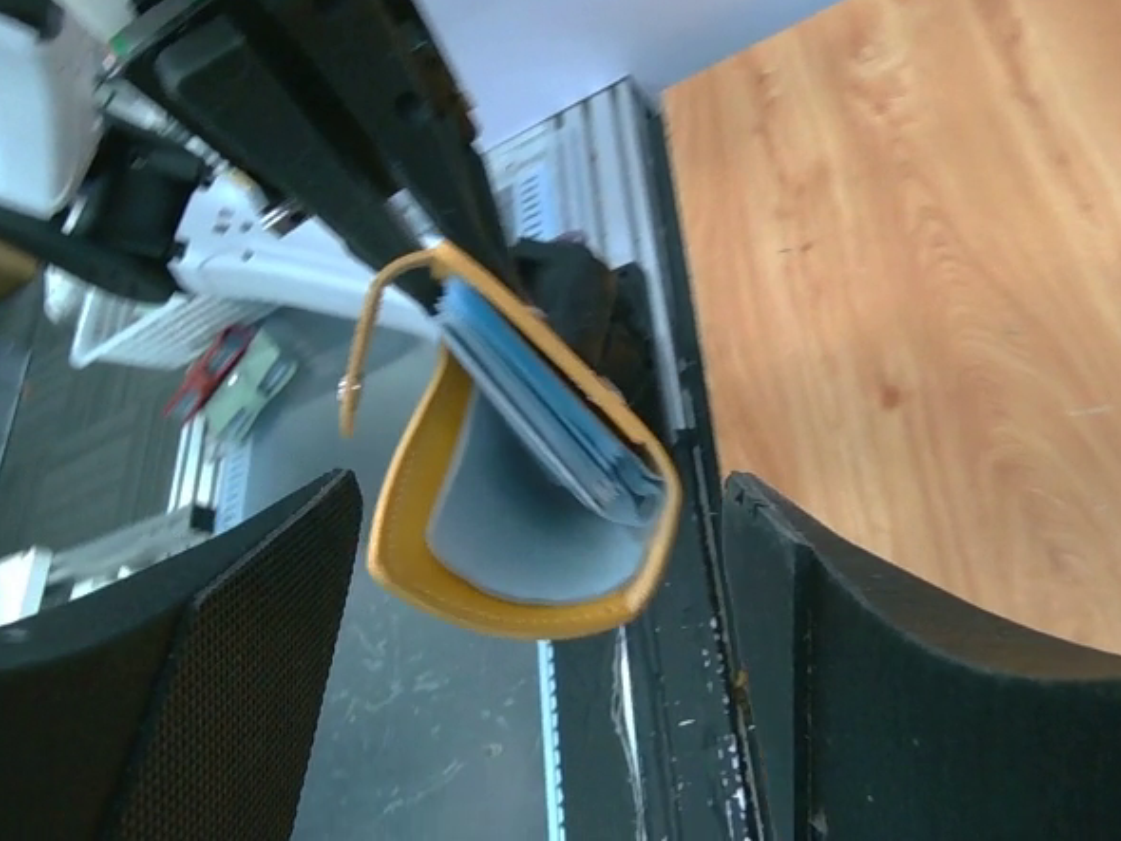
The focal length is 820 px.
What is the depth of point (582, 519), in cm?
17.9
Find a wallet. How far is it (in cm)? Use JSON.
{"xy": [523, 532], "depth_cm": 17.4}
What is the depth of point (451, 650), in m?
0.589
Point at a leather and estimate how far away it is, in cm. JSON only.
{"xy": [411, 570], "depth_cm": 16.2}
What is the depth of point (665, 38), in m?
0.714
